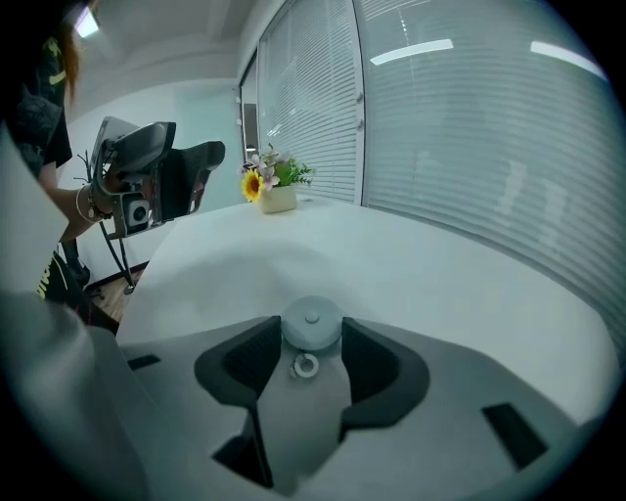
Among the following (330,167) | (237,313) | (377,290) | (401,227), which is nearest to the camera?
(237,313)

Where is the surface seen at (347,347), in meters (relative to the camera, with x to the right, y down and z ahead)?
(0.022, 0.063, 0.082)

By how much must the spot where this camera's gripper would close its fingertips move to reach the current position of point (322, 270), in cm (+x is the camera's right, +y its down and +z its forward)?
(1.9, -2.6, 7.4)

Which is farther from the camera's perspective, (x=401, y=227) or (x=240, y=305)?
(x=401, y=227)

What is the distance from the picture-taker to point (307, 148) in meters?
0.644

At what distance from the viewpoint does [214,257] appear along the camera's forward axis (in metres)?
0.212

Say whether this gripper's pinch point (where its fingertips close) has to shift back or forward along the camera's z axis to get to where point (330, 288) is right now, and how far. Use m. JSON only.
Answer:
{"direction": "forward", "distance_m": 0.046}

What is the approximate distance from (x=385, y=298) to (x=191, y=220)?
629 millimetres

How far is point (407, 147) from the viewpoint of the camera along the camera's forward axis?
12.45 inches

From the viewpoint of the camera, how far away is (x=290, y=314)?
4.04 inches

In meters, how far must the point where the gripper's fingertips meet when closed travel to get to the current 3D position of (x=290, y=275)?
0.072

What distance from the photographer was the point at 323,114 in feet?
1.624

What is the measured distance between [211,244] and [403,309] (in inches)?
12.69

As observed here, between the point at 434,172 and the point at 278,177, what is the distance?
42.2 centimetres

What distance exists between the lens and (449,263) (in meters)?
0.178

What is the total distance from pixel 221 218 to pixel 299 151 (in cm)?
55.6

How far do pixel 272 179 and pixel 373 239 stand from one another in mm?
307

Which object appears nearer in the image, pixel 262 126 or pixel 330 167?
pixel 330 167

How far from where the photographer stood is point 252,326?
0.259ft

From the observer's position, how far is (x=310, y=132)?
590 mm

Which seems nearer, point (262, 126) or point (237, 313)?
point (237, 313)

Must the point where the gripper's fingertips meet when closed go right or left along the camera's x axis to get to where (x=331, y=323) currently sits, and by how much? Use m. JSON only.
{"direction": "right", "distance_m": 0.021}

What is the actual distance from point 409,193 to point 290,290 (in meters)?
0.418

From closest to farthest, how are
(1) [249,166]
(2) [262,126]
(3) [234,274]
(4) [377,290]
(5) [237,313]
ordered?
(5) [237,313] < (4) [377,290] < (3) [234,274] < (1) [249,166] < (2) [262,126]

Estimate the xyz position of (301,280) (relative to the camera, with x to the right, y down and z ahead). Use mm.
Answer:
(-12, 36, 165)

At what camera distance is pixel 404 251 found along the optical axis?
21.1 centimetres

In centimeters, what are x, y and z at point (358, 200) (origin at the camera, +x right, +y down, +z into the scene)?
(16.3, -17.4, 49.5)
